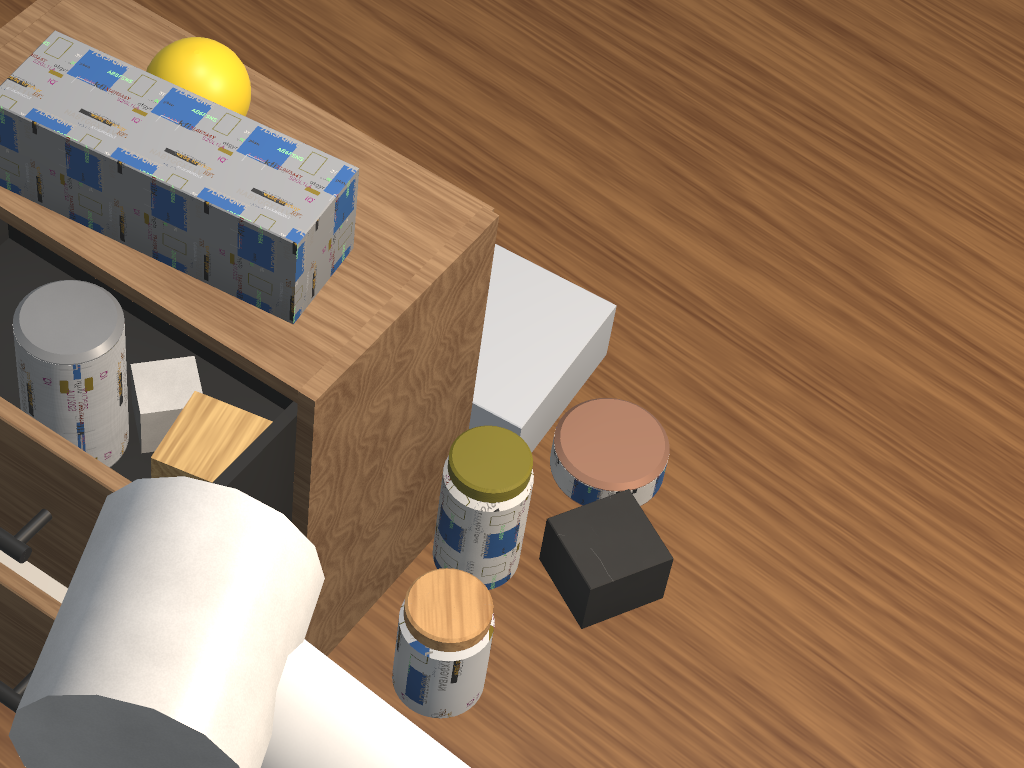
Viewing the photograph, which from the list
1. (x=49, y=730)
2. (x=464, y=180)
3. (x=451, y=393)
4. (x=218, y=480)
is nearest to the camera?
(x=49, y=730)

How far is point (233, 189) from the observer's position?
1.372m

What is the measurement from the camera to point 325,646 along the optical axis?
162.2cm

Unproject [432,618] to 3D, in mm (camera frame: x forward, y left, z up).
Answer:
(1548, 52, -152)

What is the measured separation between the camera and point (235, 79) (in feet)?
4.764

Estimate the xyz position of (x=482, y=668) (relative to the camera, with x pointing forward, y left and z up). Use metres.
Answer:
(1.586, 0.020, -0.189)

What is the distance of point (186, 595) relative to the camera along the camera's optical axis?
2.886 feet

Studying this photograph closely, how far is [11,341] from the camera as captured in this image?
1567mm

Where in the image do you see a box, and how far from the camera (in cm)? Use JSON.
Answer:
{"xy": [605, 558], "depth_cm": 164.9}

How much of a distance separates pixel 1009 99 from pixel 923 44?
0.092 metres

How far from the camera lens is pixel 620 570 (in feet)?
5.393

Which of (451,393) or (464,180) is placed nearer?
(451,393)

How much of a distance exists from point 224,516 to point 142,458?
2.063 feet

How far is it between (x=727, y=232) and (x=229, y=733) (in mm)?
1122

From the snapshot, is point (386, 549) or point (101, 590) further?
point (386, 549)

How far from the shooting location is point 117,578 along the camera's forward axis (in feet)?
2.911

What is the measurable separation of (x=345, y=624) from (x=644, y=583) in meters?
0.210

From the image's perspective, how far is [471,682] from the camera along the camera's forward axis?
5.203ft
